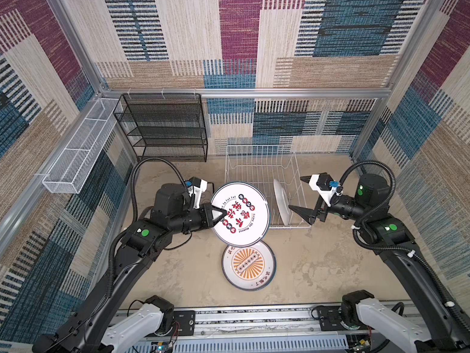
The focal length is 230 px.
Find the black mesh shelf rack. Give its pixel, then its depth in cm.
(160, 127), 111.7 cm
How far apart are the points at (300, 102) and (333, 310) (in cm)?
82.8
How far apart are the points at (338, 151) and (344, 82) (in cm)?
41.3
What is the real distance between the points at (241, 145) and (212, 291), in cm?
71.3
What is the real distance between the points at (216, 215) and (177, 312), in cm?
38.3
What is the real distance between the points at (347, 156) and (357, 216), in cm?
78.2
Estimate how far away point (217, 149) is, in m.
1.233
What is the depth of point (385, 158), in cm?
101.9
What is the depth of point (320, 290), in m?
0.812
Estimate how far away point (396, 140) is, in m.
0.945
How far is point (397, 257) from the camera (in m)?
0.467
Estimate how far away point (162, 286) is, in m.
0.826
